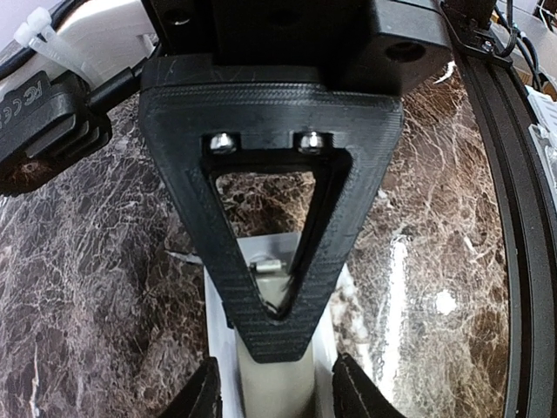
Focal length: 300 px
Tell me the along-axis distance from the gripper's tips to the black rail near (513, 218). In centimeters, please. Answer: Around 6.6 centimeters
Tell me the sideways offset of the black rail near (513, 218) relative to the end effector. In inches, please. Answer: 5.8 inches right
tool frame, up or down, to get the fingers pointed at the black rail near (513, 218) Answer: Up
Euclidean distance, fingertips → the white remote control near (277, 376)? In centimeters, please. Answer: Around 0.9 centimeters
